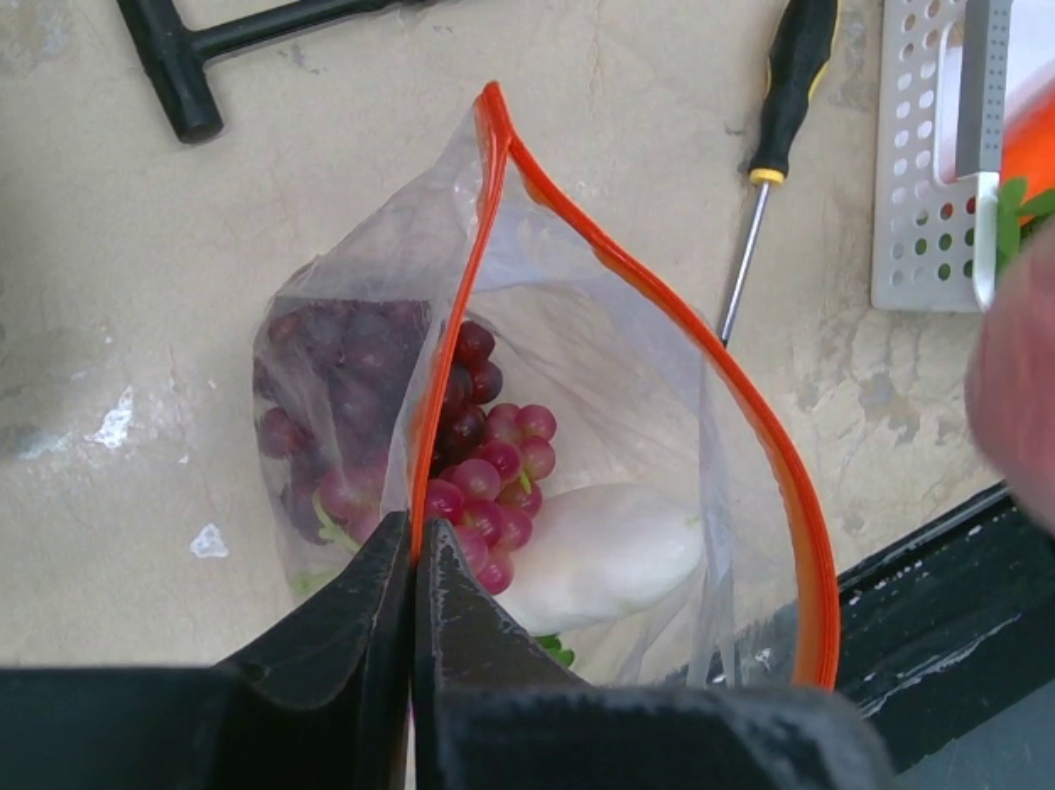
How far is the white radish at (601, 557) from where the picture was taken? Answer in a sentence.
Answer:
From where the picture was taken, the white radish at (601, 557) is about 28.4 centimetres away.
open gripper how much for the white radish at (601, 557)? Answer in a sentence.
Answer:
The white radish at (601, 557) measures 7.4 centimetres across.
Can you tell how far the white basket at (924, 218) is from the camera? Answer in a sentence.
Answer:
The range from the camera to the white basket at (924, 218) is 37.3 centimetres.
